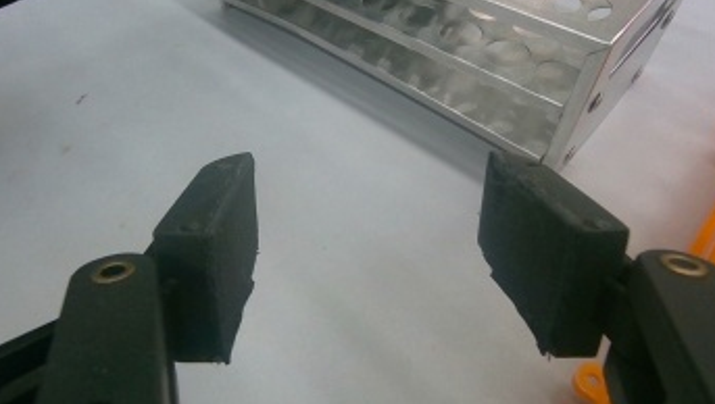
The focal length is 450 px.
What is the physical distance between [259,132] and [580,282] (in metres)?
0.187

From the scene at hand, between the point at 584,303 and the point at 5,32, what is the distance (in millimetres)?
392

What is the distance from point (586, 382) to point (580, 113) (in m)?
0.092

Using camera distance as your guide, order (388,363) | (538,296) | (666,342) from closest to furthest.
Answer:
(666,342), (538,296), (388,363)

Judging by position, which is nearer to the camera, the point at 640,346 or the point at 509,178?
the point at 640,346

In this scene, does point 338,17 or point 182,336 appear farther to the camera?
point 338,17

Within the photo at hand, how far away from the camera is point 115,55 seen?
0.282 meters

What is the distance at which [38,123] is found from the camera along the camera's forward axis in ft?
0.812

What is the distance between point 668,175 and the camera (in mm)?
204

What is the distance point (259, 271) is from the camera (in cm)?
18.8

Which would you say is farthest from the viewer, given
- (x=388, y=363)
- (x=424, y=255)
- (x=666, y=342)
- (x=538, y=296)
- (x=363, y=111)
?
(x=363, y=111)

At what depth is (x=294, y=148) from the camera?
8.90 inches

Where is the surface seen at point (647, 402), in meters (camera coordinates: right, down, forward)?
(0.041, 0.029, 0.067)

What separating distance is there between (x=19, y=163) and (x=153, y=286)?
0.224 m

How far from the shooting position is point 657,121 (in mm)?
223

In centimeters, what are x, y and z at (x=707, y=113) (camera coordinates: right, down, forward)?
(16.9, -4.3, 22.4)

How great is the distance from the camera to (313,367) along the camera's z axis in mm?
164

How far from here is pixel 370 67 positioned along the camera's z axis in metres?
0.241

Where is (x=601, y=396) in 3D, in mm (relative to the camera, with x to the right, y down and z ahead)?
(72, 58, 139)

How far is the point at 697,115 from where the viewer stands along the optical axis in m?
0.224

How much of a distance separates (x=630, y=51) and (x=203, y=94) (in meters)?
0.210

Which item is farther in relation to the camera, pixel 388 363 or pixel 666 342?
pixel 388 363

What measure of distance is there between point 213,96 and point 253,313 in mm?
134
